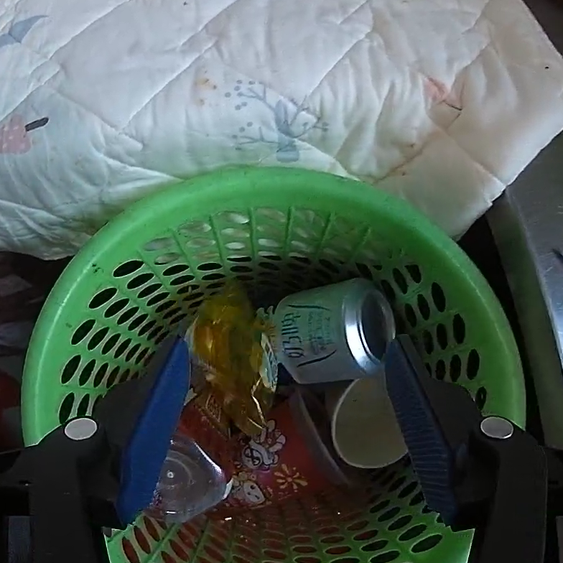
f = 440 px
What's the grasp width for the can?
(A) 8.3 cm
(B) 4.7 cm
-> (A)
